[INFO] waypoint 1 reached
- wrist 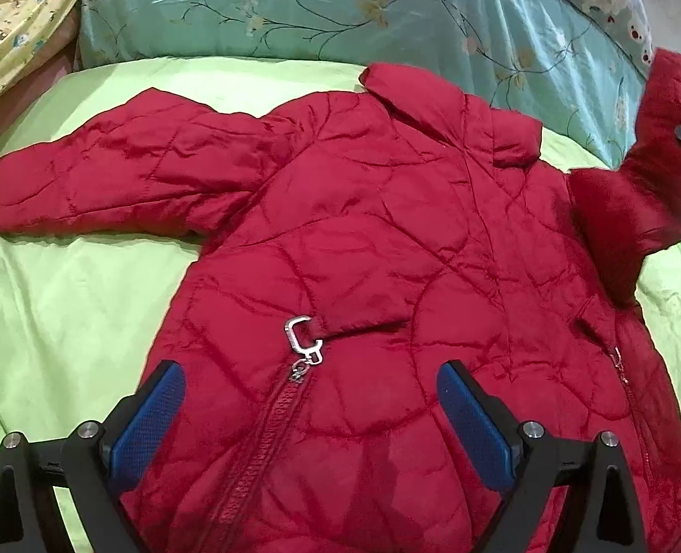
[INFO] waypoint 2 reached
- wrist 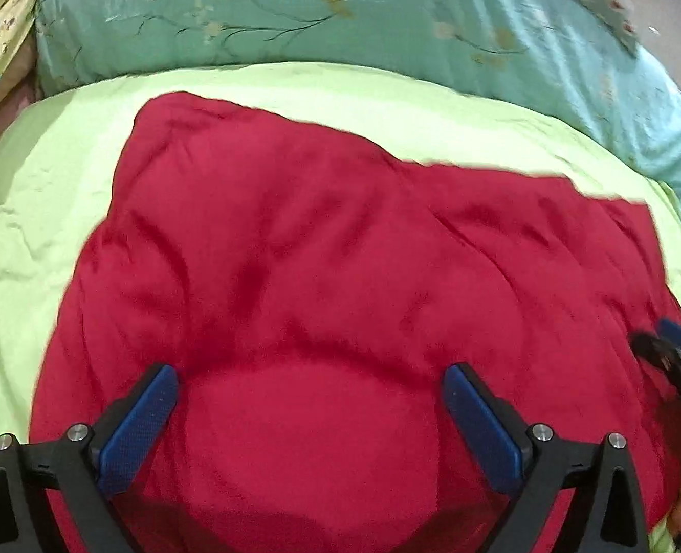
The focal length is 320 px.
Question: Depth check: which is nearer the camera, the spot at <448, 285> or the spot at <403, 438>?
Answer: Looks like the spot at <403, 438>.

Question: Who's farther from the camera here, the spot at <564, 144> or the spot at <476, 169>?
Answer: Looks like the spot at <564, 144>.

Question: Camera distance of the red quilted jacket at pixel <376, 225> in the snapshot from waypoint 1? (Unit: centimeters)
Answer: Depth: 23.1 cm.

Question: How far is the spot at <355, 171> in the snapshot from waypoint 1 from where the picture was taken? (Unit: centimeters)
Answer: It's roughly 25.9 cm from the lens.

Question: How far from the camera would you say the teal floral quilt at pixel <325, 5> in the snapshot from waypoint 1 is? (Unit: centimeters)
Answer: Approximately 33.0 cm.

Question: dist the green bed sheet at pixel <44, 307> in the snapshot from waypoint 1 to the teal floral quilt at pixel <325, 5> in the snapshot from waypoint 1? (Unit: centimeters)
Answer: Somewhere around 49.6 cm.

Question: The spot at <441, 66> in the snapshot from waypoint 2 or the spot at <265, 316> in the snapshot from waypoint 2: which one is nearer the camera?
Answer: The spot at <265, 316> in the snapshot from waypoint 2 is in front.

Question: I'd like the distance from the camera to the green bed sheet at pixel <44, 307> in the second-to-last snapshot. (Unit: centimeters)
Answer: Around 16.3 cm.

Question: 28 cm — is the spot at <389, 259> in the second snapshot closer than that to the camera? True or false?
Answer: true

